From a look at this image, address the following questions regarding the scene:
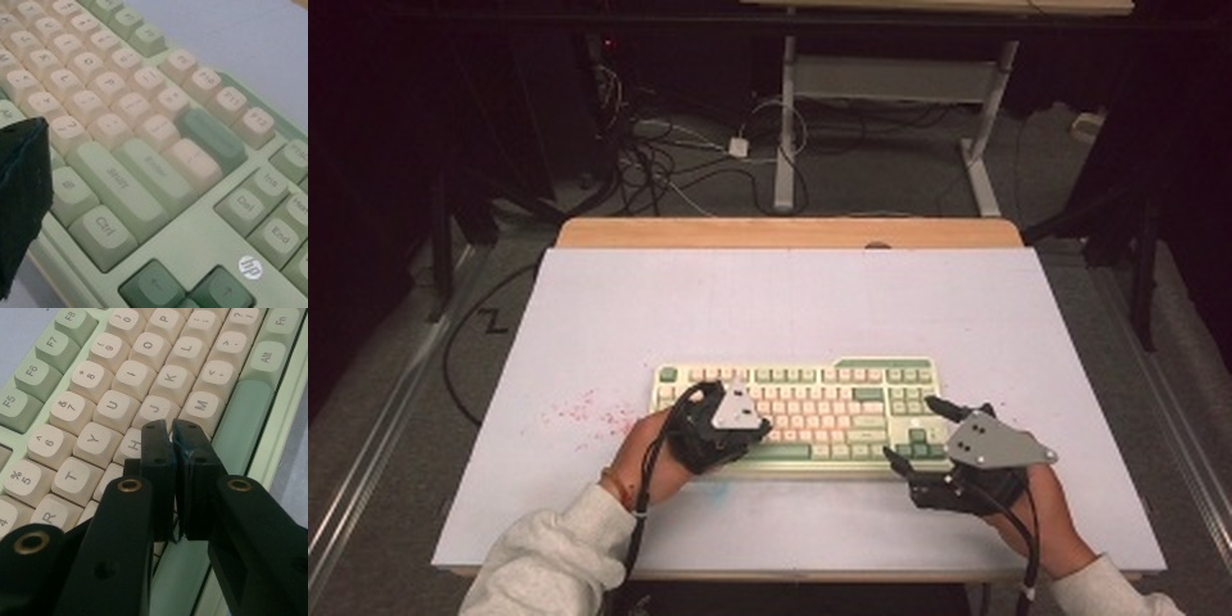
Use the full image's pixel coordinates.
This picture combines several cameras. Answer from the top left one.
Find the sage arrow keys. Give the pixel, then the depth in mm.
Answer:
(189, 298), 149 mm

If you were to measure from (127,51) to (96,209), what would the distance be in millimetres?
103

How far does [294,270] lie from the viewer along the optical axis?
165 millimetres

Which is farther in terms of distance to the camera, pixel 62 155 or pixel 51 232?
pixel 62 155

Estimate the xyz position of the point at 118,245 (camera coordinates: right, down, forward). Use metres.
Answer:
(-0.013, 0.034, 0.151)

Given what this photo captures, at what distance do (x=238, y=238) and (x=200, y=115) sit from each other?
0.214 ft

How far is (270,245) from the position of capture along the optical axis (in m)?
0.168

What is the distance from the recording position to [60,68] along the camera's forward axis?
20.9 cm

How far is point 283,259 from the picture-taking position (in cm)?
16.6

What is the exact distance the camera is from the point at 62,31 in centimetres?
22.6

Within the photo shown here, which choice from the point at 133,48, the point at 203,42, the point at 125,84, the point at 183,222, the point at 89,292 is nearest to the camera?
the point at 89,292

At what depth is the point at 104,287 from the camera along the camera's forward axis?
14.6 centimetres

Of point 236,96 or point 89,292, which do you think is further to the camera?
point 236,96

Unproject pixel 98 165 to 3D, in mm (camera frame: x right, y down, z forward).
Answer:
(-24, 5, 171)

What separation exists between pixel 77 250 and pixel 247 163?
95mm

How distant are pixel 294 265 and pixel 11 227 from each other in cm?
12.8

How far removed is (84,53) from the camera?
217mm

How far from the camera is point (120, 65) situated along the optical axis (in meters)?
0.215
